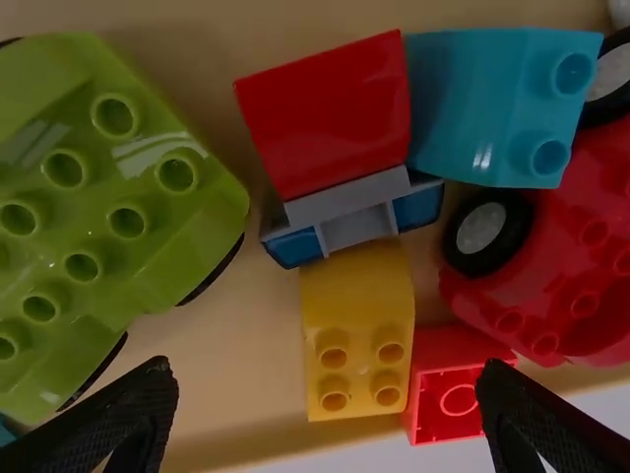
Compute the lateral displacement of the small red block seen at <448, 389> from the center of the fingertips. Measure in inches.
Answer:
Right: 1.5in.
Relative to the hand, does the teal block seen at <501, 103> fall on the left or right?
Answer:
Right.
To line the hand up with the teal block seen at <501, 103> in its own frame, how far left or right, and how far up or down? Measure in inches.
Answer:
Right: 1.4in, up: 2.5in.
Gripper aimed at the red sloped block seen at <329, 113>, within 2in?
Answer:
Nope.
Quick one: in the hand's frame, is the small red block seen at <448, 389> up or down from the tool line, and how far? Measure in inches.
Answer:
Down: 0.8in.
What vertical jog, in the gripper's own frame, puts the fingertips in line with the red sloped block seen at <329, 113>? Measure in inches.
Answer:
Up: 2.4in.
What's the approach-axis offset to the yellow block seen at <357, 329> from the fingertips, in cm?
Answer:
About 1.6cm.
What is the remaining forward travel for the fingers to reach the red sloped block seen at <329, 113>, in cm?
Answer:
About 1.2cm.
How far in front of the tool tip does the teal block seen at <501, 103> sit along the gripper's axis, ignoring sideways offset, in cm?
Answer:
About 1.3cm.
